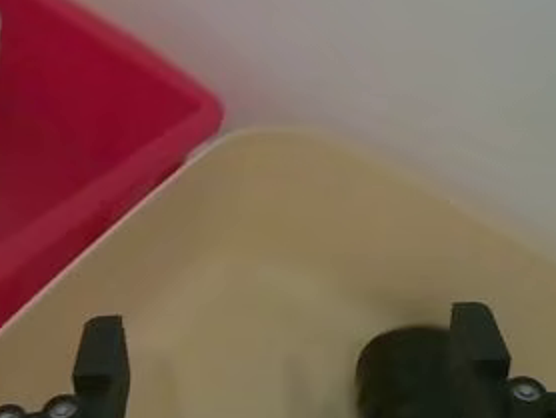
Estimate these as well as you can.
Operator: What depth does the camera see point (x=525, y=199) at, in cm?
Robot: 37.1 cm, roughly.
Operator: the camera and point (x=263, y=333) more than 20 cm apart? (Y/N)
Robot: Y.
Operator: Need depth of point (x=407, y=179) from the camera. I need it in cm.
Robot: Approximately 33.0 cm.
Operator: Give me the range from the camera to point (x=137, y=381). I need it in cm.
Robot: That's 31.0 cm.
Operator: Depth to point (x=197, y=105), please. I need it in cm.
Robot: It's roughly 33.0 cm from the lens.
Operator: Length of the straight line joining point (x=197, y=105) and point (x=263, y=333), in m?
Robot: Close to 0.102 m.
